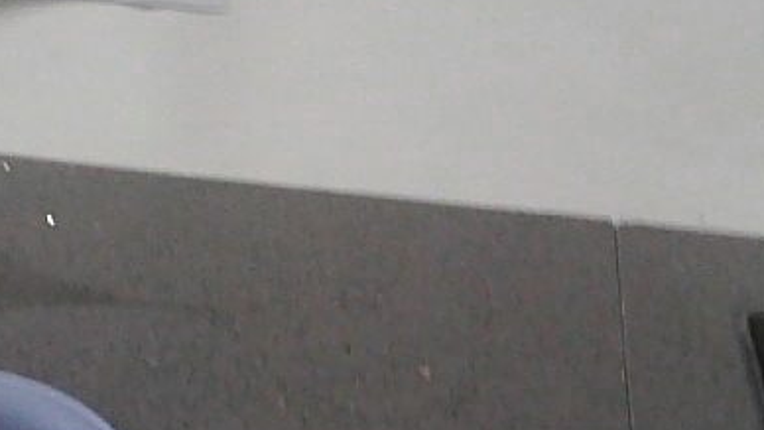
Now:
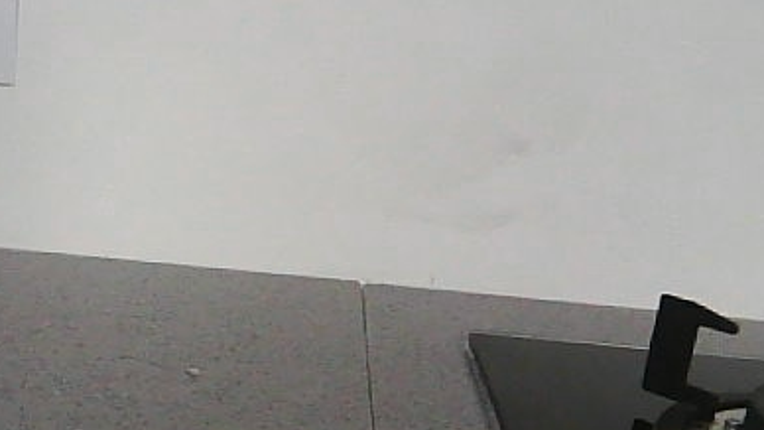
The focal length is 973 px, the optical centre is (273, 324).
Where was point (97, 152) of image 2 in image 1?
[316, 80]
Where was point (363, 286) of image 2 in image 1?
[616, 229]
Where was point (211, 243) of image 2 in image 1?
[440, 177]
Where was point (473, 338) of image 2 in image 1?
[754, 322]
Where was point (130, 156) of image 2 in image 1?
[353, 84]
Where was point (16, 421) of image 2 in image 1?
out of view
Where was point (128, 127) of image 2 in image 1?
[351, 52]
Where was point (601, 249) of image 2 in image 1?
out of view
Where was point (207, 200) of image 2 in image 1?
[437, 130]
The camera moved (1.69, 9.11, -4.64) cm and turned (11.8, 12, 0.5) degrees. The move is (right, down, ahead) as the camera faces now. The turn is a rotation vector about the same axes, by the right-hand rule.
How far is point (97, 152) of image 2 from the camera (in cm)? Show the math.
Match in image 1: (316, 80)
Lens distortion: small
Corrected for the turn = (316, 80) rotated by (-11.8, -12, -0.5) degrees = (111, 285)
Disparity in y = 285 − 152 = 133 px
Pixels from centre = 285 − 324 = -39 px
Depth = (focal length × move down − pixels from centre × move ahead) ÷ disparity = (973 × 9.11 − (-39) × (-4.64)) ÷ 133 = (8864.03 − 180.96) ÷ 133 = 8683.07 ÷ 133 = 65.3 cm
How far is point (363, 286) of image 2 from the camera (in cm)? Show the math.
Match in image 1: (616, 229)
Lens distortion: small
Corrected for the turn = (616, 229) rotated by (-11.8, -12, -0.5) degrees = (399, 429)
Disparity in y = 429 − 286 = 143 px
Pixels from centre = 429 − 324 = 105 px
Depth = (focal length × move down − pixels from centre × move ahead) ÷ disparity = (973 × 9.11 − 105 × (-4.64)) ÷ 143 = (8864.03 − (-487.2)) ÷ 143 = 9351.23 ÷ 143 = 65.4 cm
